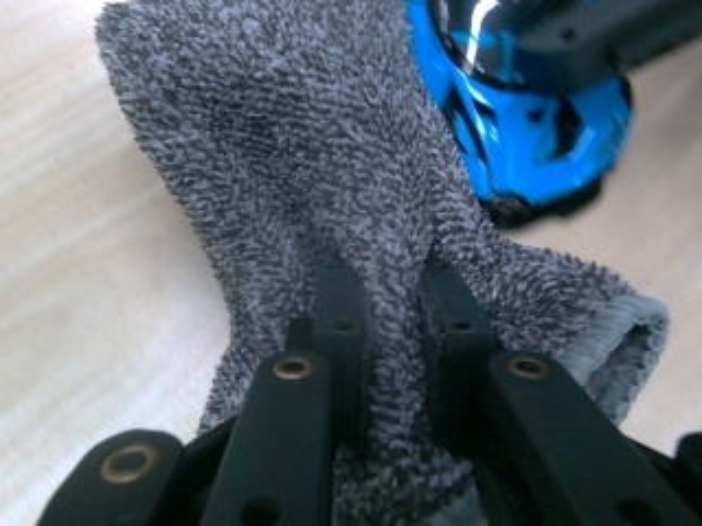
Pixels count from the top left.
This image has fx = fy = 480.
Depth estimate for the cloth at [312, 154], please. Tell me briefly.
Looks like 87 mm.
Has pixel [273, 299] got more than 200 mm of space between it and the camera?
No.
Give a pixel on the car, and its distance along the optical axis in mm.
[531, 121], 130 mm
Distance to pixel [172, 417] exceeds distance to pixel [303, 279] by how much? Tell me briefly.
by 26 mm
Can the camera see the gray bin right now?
No.
